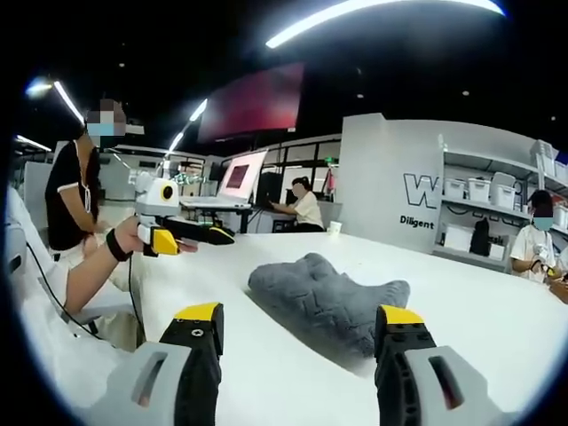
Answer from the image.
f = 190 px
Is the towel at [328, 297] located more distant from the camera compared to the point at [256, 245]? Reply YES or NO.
NO
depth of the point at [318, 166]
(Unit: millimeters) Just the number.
4074
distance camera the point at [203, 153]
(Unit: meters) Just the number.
5.144
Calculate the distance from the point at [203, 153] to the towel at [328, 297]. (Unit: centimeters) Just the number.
614.7
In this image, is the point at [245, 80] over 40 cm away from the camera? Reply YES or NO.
YES
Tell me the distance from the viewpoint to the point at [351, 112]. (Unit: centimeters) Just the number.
276.2
